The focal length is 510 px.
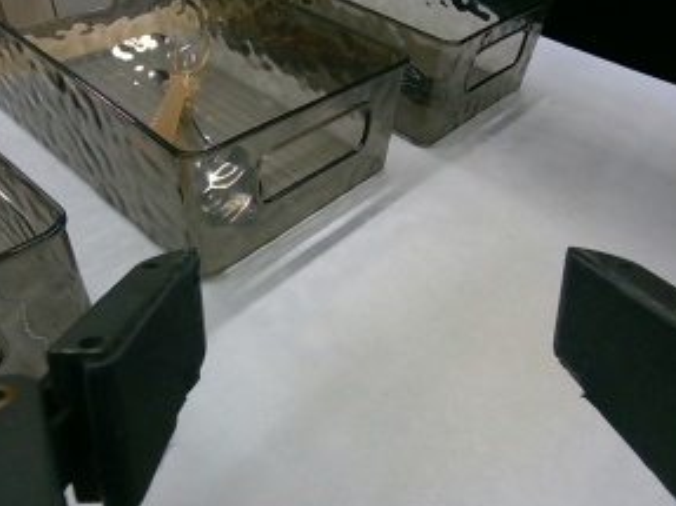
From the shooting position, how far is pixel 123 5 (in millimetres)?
404

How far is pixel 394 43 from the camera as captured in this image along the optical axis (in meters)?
0.33

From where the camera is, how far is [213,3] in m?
0.37

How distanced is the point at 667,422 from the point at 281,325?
18.1 centimetres

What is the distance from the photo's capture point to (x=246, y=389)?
0.22 metres

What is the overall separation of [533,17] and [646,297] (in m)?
0.36

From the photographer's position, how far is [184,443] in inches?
7.76

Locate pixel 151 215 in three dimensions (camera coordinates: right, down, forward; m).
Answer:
(-0.091, -0.018, 0.249)

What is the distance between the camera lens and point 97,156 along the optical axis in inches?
10.27

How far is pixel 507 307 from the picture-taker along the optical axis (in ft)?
0.86

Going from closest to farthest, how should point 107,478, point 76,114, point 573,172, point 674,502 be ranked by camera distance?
point 107,478 → point 674,502 → point 76,114 → point 573,172

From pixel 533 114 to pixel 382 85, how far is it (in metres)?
0.19

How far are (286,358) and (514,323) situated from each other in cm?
11.5

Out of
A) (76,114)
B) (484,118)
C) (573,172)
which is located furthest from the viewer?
(484,118)

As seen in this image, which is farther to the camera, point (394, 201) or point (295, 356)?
point (394, 201)

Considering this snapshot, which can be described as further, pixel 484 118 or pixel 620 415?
pixel 484 118

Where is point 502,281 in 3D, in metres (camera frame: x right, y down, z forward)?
(0.089, 0.015, 0.275)

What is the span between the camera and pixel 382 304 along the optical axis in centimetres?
25.5

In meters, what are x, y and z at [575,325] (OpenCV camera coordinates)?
(0.044, 0.014, 0.095)

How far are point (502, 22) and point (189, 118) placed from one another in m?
0.22

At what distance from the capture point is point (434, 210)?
31.1 centimetres

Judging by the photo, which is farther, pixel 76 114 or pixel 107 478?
pixel 76 114

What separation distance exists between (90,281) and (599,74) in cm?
47.3
